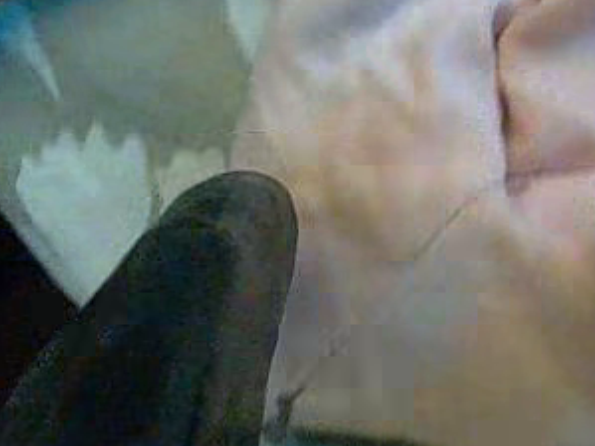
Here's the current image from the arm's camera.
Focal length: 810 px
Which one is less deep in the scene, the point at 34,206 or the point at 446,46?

Closer: the point at 446,46

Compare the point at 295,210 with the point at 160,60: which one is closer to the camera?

The point at 295,210 is in front.

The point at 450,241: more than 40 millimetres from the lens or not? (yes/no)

yes

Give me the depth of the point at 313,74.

That's 112 millimetres.

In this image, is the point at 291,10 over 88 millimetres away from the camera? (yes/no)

yes

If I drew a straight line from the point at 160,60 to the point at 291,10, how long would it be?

It's about 36 millimetres.

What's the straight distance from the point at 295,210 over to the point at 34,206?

71 millimetres

